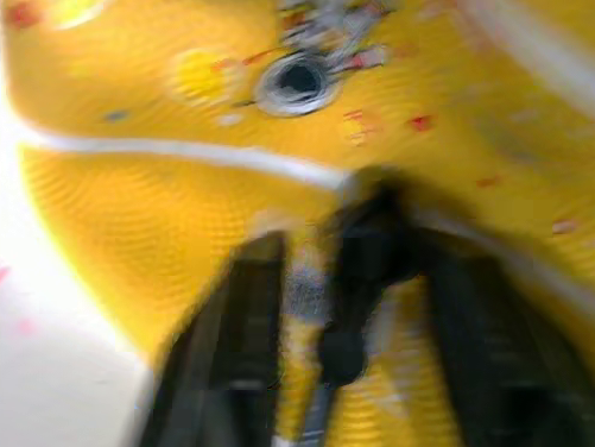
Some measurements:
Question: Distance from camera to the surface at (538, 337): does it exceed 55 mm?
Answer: Yes.

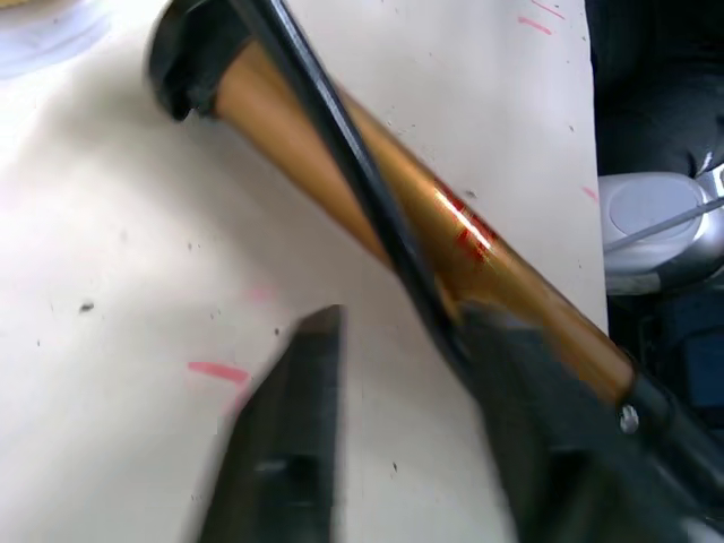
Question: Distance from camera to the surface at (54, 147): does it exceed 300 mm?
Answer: No.

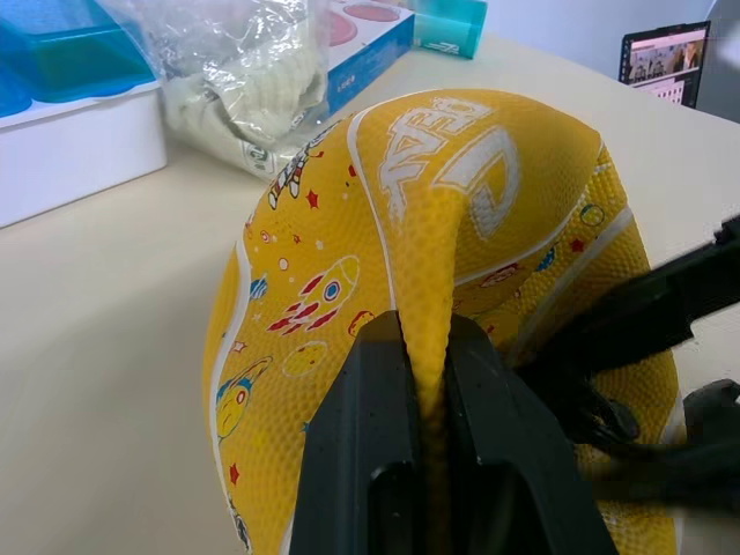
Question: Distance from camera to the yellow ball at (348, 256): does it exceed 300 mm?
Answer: No.

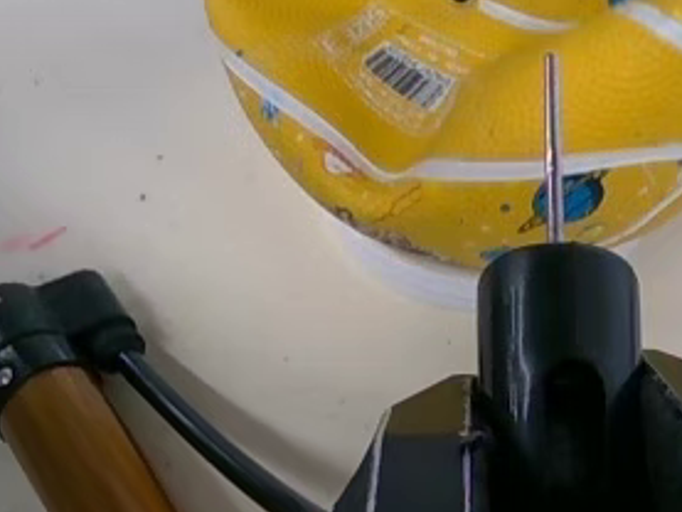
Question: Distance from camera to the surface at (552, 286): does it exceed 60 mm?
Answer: Yes.

